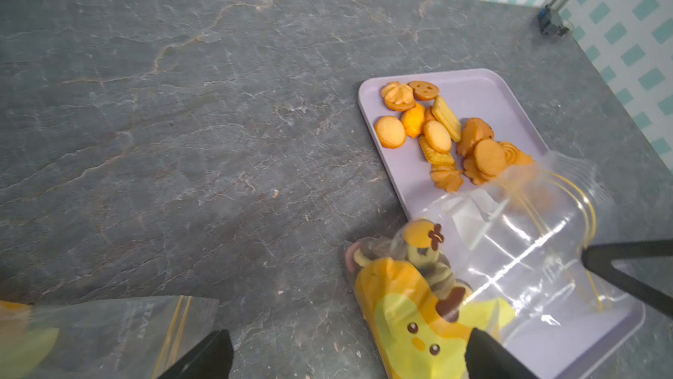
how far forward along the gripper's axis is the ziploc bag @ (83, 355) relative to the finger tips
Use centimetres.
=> 5 cm ahead.
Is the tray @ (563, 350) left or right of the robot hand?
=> For the tray @ (563, 350), it's right.
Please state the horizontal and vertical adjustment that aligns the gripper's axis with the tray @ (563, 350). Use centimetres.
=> Move 23 cm right and 16 cm down.
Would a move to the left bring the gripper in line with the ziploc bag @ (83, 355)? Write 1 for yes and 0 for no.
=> 1
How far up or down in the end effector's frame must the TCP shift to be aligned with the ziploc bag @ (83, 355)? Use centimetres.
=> It's 8 cm down in the gripper's frame.
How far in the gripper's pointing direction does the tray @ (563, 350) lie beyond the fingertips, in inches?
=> Still 4 in.
